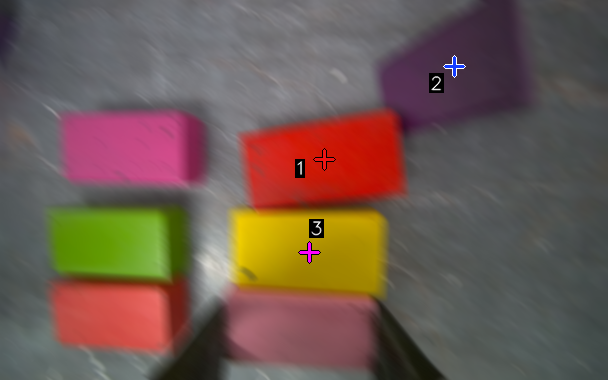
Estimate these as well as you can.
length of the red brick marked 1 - 0.06 metres
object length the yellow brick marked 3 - 0.06 metres
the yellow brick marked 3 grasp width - 0.03 metres
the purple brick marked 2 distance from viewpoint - 0.07 metres
